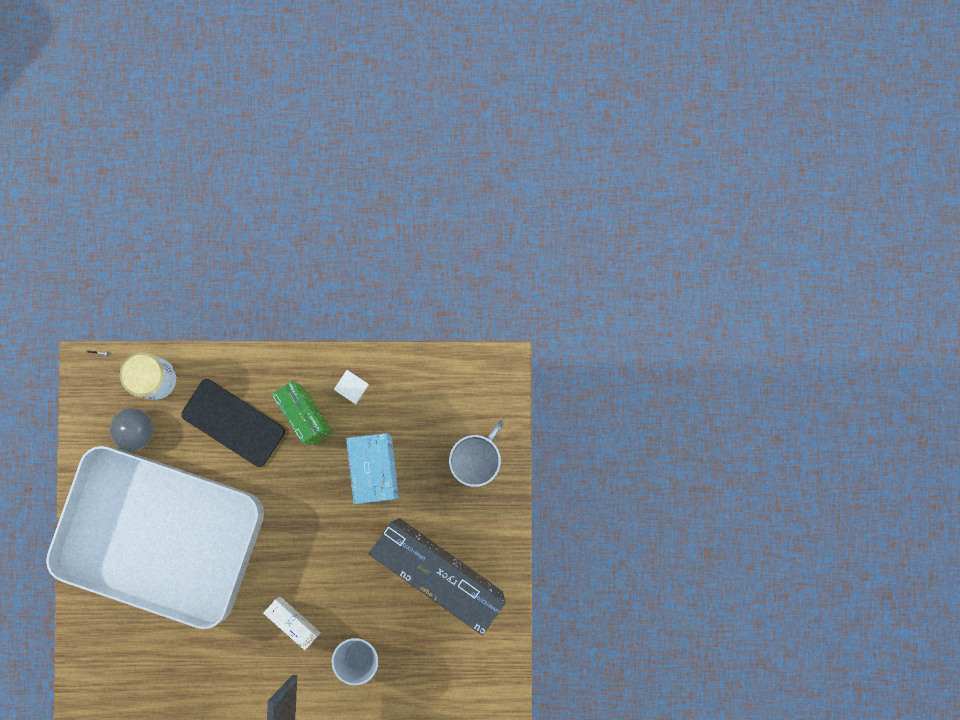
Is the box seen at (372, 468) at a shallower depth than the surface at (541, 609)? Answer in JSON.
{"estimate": true}

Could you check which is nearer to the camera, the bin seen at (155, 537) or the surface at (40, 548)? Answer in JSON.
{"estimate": "bin seen at (155, 537)"}

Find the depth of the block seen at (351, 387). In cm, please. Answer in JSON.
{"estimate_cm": 282}

